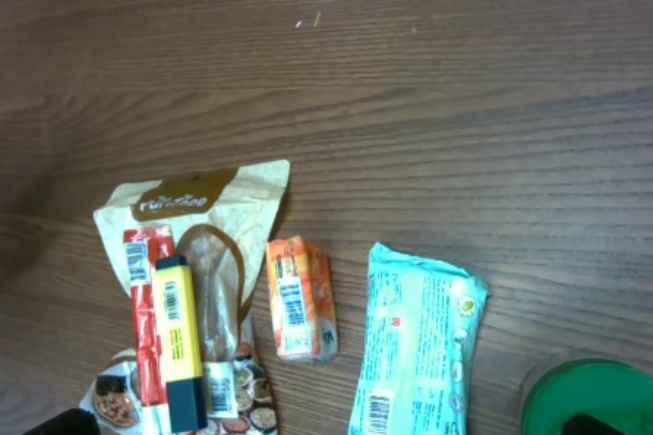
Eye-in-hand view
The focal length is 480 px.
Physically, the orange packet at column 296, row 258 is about 7.5 cm in length.
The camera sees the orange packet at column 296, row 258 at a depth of 29.4 cm.
